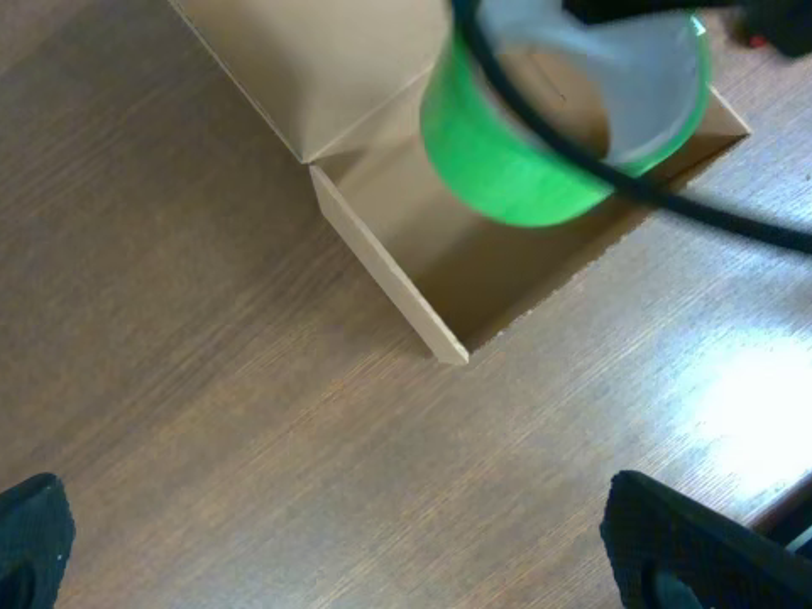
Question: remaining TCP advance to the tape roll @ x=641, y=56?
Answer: 0.147 metres.

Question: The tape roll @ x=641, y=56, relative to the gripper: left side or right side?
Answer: Right.

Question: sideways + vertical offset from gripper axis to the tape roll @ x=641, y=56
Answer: Right 0.108 metres, up 0.066 metres.

